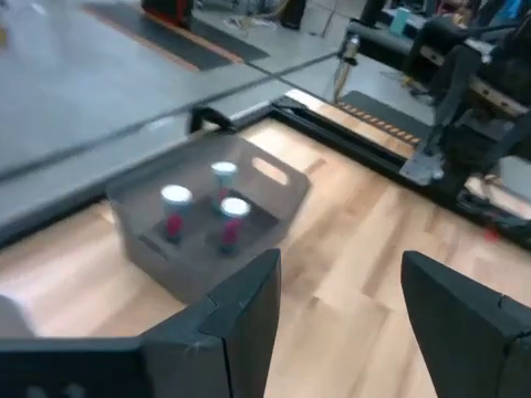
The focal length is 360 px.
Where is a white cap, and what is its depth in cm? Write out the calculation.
Position in the image: (235, 206)
Edges: (221, 207), (249, 207)
Span in pixels = 249 - 221 = 28 px
Real span ~ 3.0 cm
Depth = focal length * real span / span in pixels = 360 * 3.0 / 28 = 38.6 cm
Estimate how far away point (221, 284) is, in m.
0.081
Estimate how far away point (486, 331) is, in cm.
6.4
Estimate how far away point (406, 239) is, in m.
0.549
